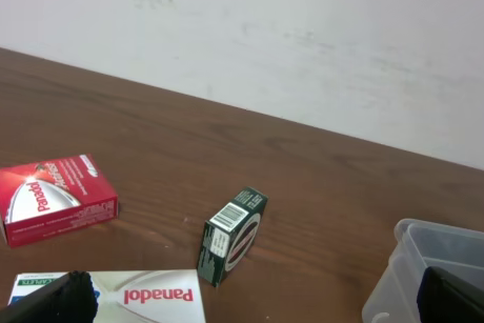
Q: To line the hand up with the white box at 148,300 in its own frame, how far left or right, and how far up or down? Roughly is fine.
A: Aligning the claw with the white box at 148,300 in the gripper frame takes 3 inches to the left and 4 inches down.
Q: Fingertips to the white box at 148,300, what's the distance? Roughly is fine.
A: The distance separating the white box at 148,300 from the fingertips is 7 inches.
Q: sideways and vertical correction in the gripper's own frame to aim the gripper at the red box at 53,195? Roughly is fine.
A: The alignment correction needed for the red box at 53,195 in the gripper frame is 7 inches to the left and 3 inches down.
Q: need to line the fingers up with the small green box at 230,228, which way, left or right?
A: From the hand's current position, the small green box at 230,228 is to the left.
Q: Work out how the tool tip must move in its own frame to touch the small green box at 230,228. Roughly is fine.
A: Using the gripper's own axes, the move from the fingertips to the small green box at 230,228 is 1 inch to the left, 3 inches down and 6 inches forward.
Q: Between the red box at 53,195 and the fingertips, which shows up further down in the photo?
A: The fingertips are further down in the photo.
